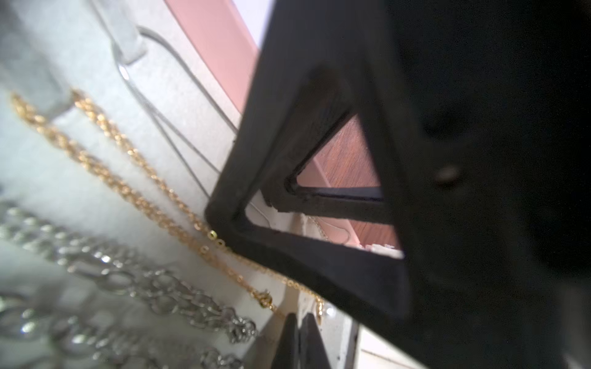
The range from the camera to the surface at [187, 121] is 7.9 cm.
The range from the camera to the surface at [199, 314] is 8.6 cm.
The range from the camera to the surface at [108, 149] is 6.1 cm.
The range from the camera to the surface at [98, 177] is 6.0 cm.
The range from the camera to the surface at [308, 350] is 7.0 cm.
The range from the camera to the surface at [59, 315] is 5.7 cm.
